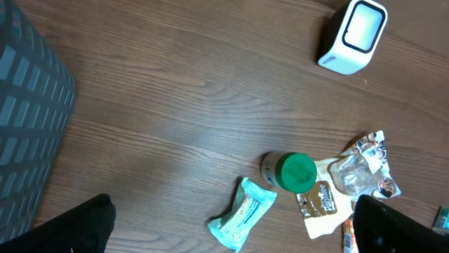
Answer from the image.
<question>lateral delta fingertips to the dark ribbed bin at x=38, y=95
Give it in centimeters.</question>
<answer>left by 20.8 centimeters</answer>
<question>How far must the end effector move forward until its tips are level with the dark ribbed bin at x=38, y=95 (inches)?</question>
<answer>approx. 6.7 inches</answer>
